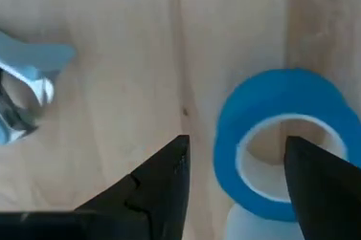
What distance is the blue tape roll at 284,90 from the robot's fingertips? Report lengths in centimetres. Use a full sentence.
From the fingertips, the distance to the blue tape roll at 284,90 comes to 3.1 cm.
